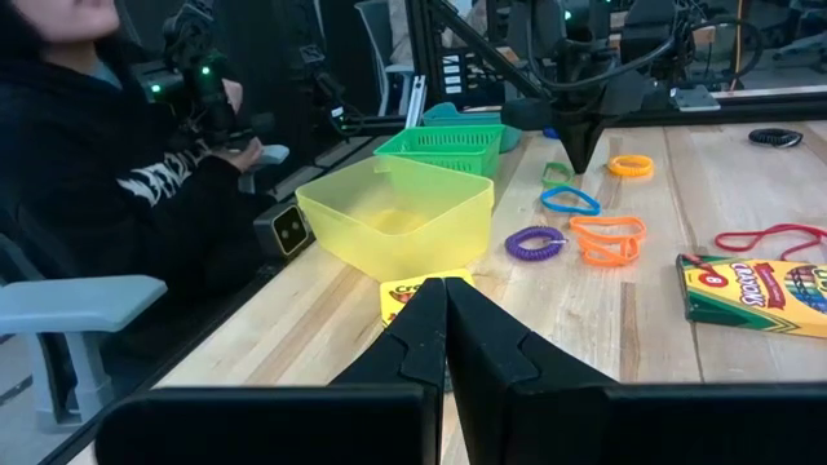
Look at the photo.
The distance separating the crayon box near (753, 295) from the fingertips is 0.29 m.
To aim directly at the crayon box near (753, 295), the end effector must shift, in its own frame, down.
